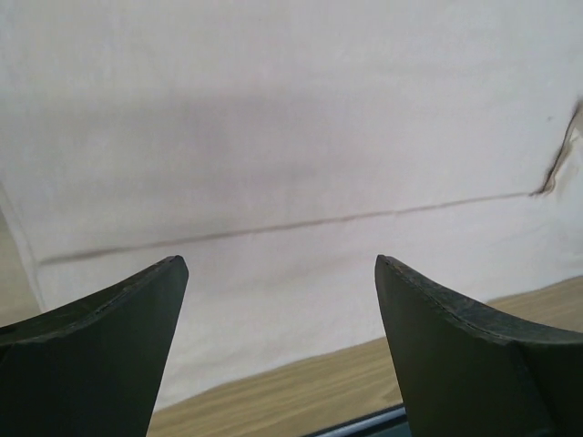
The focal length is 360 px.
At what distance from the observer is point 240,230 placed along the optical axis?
24.4cm

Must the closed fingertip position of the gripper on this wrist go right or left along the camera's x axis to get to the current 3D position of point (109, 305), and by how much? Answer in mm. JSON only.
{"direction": "left", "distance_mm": 42}

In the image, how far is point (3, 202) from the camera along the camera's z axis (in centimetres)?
19.1

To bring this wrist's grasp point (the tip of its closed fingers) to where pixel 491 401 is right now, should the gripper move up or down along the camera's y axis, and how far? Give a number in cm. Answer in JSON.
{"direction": "down", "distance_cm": 1.7}

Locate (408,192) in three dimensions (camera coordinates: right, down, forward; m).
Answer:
(0.091, -0.025, 0.283)

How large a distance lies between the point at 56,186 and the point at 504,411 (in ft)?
0.737

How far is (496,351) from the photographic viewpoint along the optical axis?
6.2 centimetres

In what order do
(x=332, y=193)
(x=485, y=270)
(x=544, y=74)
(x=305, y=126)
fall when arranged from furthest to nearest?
(x=485, y=270) > (x=544, y=74) > (x=332, y=193) > (x=305, y=126)

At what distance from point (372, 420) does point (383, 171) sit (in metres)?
0.244

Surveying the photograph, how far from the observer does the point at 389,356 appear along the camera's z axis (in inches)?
13.01

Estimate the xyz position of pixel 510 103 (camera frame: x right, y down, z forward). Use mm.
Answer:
(181, -101, 295)

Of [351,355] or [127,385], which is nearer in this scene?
[127,385]

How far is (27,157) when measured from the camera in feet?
0.623

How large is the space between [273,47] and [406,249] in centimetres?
18.7

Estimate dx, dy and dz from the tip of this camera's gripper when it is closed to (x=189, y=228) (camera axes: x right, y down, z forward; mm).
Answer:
(-62, -13, 82)

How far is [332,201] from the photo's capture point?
0.856 ft

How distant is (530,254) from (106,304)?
39.5cm

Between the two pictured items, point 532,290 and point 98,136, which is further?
point 532,290

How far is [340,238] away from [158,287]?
17.1cm

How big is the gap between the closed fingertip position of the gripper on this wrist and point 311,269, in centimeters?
12.3

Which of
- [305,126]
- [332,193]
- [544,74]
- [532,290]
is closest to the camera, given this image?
[305,126]

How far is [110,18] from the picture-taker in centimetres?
18.6

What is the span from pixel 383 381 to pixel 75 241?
285 mm

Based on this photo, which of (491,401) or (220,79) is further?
(220,79)

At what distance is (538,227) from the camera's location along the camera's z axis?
35.2 centimetres

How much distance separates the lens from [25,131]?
18.6 centimetres

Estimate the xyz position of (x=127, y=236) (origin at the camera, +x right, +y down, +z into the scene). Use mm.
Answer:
(-103, 8, 219)
